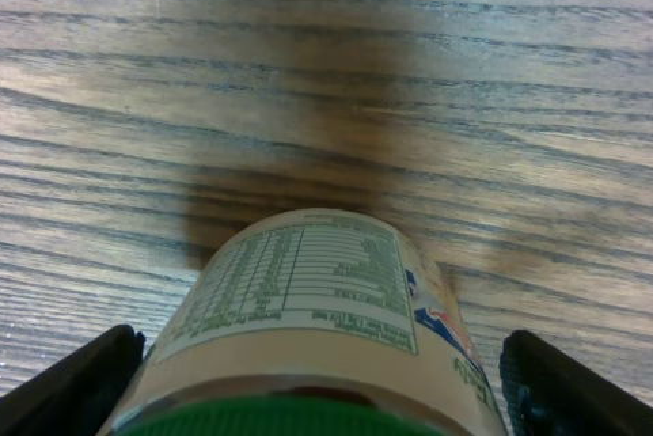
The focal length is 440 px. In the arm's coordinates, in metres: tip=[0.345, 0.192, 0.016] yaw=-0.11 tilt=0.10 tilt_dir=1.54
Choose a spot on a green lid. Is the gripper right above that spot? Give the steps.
Green lid: pixel (288, 416)
Where the gripper would land: (334, 295)
Gap right in the image ≈ -0.004 m
Gap up in the image ≈ 0.025 m (measured in the arm's xy plane; from this camera angle, the point appears below the landing spot)
Image right, in the arm's axes = (cos(yaw), sin(yaw)) = (cos(-0.11), sin(-0.11)) = (0.994, -0.110)
Image up, in the arm's axes = (-sin(yaw), cos(yaw)) = (0.110, 0.994)
Move = gap right * image right + gap up * image up = -0.004 * (0.994, -0.110) + 0.025 * (0.110, 0.994) = (-0.001, 0.025) m
Goal = tip + move = (0.345, 0.192) + (-0.001, 0.025) = (0.344, 0.217) m
Distance to move = sqrt((-0.001)^2 + 0.025^2) = 0.025 m
Lined up (within 0.02 m)? 0.025 >= 0.02, so no
